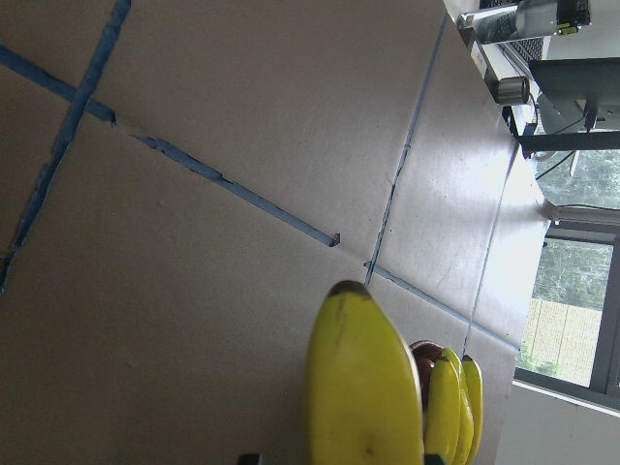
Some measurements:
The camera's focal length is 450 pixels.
Along the camera's viewing axis, point (288, 106) is 0.439 meters out.
The estimated depth of point (426, 395) from the camera is 0.605 meters.
Of the two, point (524, 248) and point (426, 209), the farther is point (524, 248).
Measured from the camera, the closer of point (90, 226) and point (433, 20) is point (90, 226).
Relative to the camera, point (324, 336) sits at a depth of 0.131 meters.
Going straight from point (426, 395) to point (433, 20) covers 0.520 meters.
A straight line from point (288, 106) to point (90, 226) would be 0.218 meters long.
The segment joining point (324, 336) and point (426, 209) has a length of 0.586 meters.
